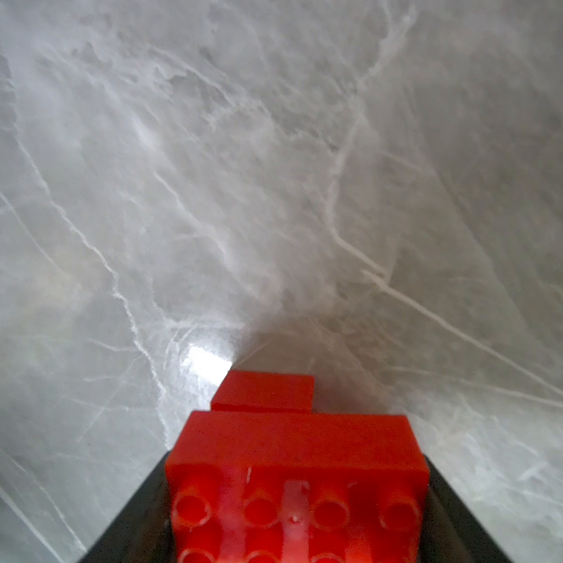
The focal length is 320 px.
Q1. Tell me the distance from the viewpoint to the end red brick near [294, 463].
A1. around 3.1 in

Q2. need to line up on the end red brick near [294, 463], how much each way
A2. left 0.1 in, up 0.7 in

